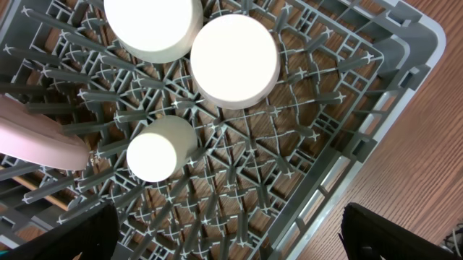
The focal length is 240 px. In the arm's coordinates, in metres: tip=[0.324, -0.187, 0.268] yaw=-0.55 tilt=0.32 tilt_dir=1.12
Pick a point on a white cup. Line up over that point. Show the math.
White cup: pixel (161, 147)
Going straight down, the gripper lands at: (236, 133)
Gap right in the image ≈ -0.080 m
Gap up in the image ≈ -0.003 m
Image right, in the arm's axes = (cos(yaw), sin(yaw)) = (cos(-0.55), sin(-0.55)) = (0.853, -0.523)
Image up, in the arm's axes = (-sin(yaw), cos(yaw)) = (0.523, 0.853)
Move = gap right × image right + gap up × image up = -0.080 × (0.853, -0.523) + (-0.003) × (0.523, 0.853) = (-0.070, 0.039) m
Target = tip + move = (0.324, -0.187) + (-0.070, 0.039) = (0.254, -0.148) m
Distance to move = √((-0.070)² + 0.039²) = 0.080 m
Lined up before the move (within 0.02 m)? 0.080 ≥ 0.02, so no
